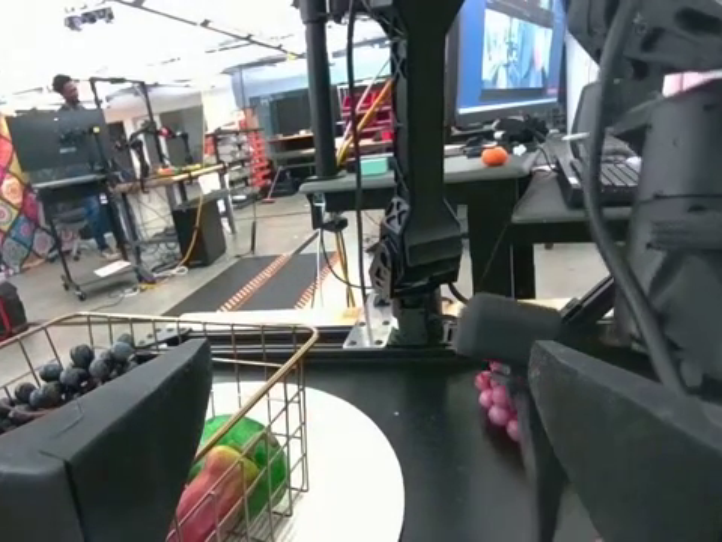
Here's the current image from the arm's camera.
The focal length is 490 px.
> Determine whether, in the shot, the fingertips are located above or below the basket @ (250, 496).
In the shot, the fingertips are above the basket @ (250, 496).
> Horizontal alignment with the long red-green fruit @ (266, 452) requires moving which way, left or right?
The long red-green fruit @ (266, 452)? left.
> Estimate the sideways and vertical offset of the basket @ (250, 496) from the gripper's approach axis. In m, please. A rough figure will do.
You'd move 0.06m left and 0.18m down.
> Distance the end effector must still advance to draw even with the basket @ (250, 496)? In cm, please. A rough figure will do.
About 15cm along the axis.
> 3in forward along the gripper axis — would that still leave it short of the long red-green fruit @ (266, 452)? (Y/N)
Y
